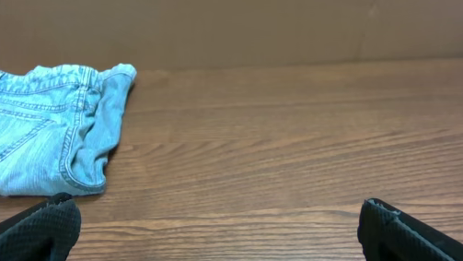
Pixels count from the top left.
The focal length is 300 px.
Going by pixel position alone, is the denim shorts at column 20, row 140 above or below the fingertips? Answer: above
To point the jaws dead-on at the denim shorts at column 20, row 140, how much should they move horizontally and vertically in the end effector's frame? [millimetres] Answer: 233 to the left, 119 down
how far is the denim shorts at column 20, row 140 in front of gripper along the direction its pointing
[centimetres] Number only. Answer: 22.2
